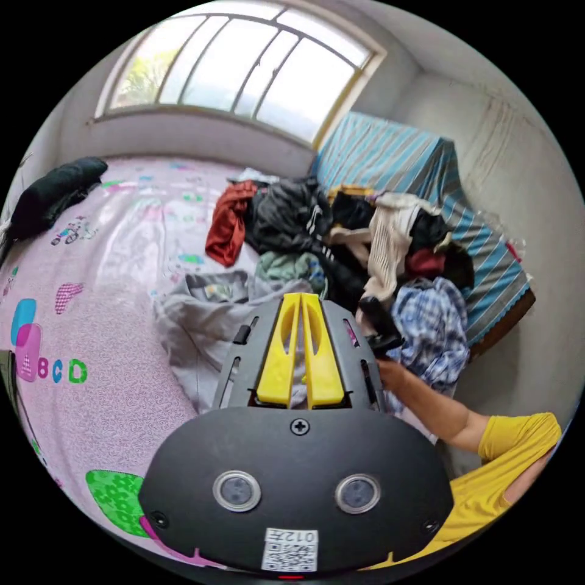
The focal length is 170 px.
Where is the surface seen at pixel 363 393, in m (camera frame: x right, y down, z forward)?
(0.029, 0.040, 0.061)

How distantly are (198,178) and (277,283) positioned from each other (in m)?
0.910

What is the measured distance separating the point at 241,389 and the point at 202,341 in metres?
0.217

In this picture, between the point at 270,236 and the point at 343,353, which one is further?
the point at 270,236

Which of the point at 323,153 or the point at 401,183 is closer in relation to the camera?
the point at 401,183

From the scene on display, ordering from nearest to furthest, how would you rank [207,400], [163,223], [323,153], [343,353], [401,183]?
1. [343,353]
2. [207,400]
3. [163,223]
4. [401,183]
5. [323,153]

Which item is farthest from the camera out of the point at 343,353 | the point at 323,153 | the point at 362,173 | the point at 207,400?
the point at 323,153

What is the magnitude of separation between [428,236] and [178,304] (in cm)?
75.5

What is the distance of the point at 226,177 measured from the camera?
0.915 metres

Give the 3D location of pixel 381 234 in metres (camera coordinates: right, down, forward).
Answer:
(0.317, -0.226, 0.549)

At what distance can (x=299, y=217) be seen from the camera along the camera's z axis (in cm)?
53.5

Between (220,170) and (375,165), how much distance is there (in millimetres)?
1079

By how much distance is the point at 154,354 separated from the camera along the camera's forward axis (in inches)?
8.43

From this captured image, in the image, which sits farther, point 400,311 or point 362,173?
point 362,173

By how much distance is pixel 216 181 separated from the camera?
2.634 feet

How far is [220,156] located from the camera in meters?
1.123

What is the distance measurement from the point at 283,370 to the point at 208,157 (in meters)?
1.799

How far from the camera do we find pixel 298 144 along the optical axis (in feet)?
3.708

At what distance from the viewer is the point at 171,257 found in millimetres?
354

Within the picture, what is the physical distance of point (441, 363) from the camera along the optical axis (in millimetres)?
351

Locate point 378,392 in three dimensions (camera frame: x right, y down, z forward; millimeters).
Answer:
(36, 41, 62)

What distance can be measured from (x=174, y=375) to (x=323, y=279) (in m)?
0.397

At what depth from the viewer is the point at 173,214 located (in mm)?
466
